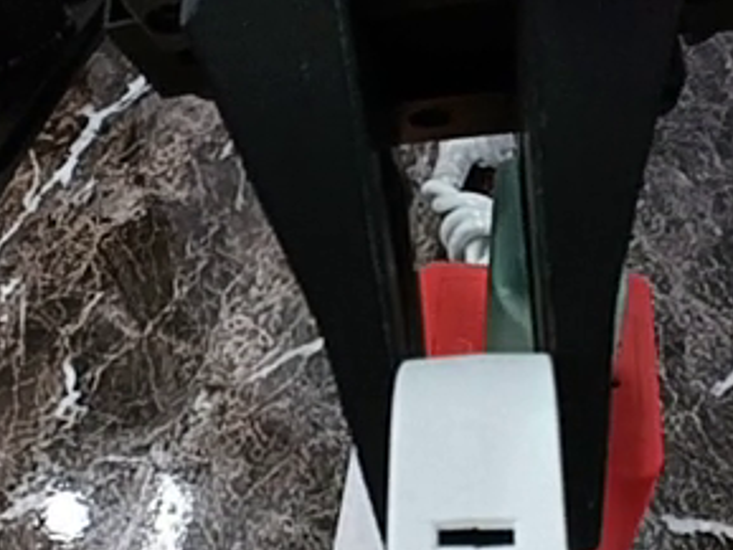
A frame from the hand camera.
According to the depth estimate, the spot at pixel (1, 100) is 44.2 cm from the camera.
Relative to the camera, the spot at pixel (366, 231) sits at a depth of 10.1 cm.
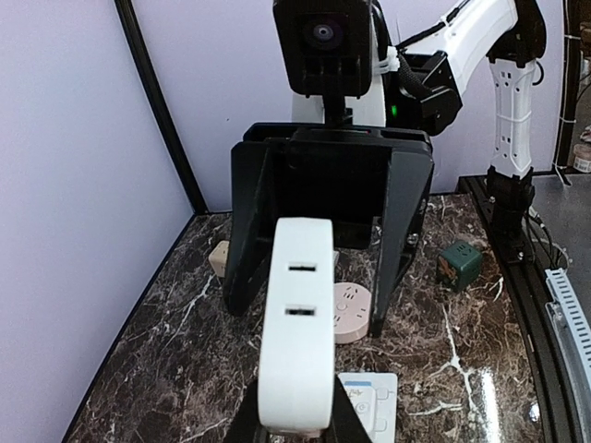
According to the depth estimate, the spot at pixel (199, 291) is 60.9 cm from the camera.
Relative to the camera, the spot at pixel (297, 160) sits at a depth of 15.6 cm.
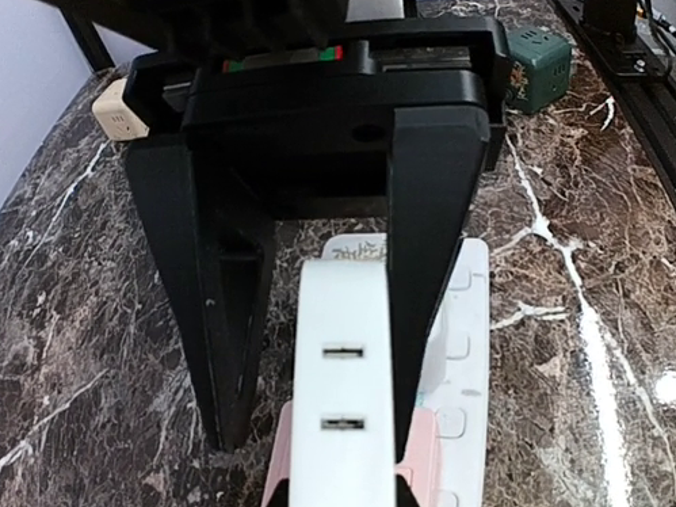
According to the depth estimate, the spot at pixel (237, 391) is 11.9 cm from the camera.
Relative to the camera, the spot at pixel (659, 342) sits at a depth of 23.2 cm.
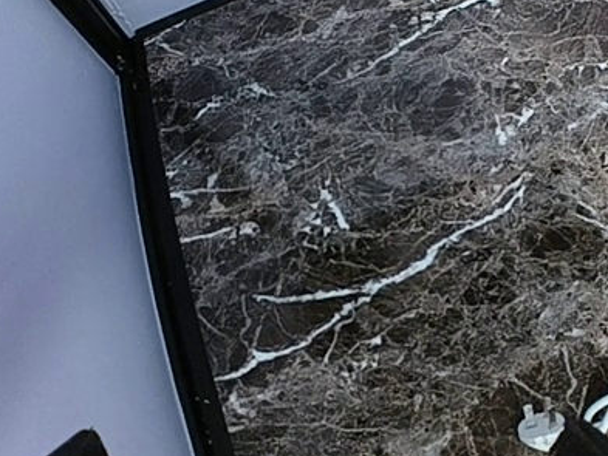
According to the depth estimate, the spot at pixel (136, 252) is 48.4 cm from the camera.
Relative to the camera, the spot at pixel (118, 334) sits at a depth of 40.0 cm.
